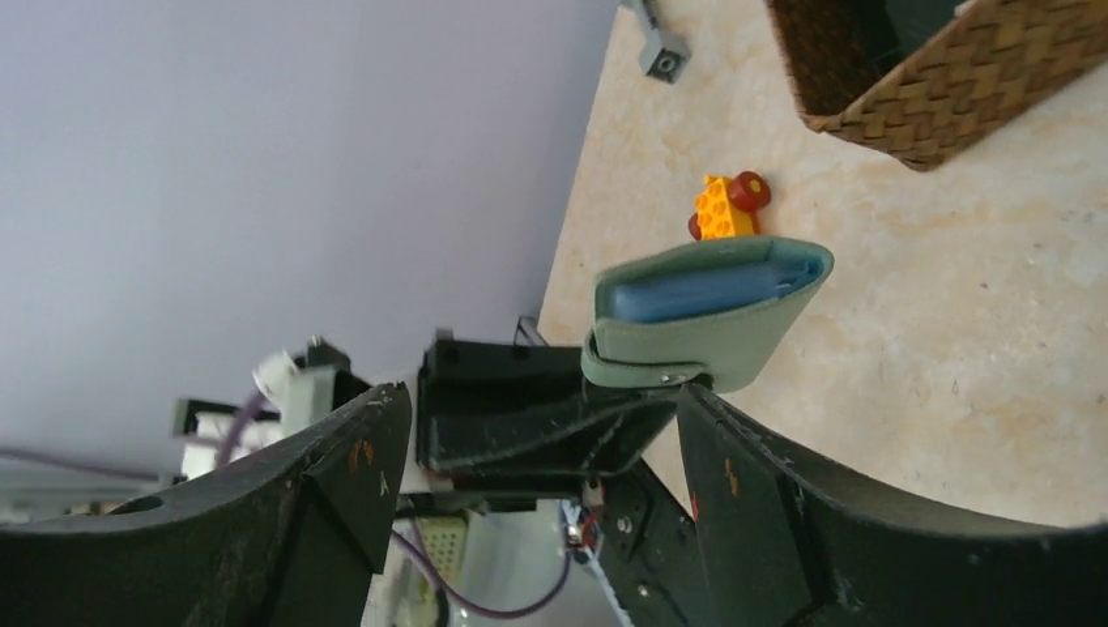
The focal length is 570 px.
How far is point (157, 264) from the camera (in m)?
0.643
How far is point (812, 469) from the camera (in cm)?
8.9
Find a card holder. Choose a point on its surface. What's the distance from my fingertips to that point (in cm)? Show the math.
Where the fingertips would meet: at (539, 395), depth ≈ 14.9 cm
Card holder: at (717, 345), depth ≈ 20.4 cm
Forward = object depth - fingertip depth = 20.4 - 14.9 = 5.5 cm
Right of the fingertips ≈ 6.3 cm
Down from the fingertips ≈ -1.0 cm
Distance = sqrt(forward^2 + right^2 + down^2) = sqrt(5.5^2 + 6.3^2 + (-1.0)^2) = 8.4 cm
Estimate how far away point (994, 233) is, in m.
0.259
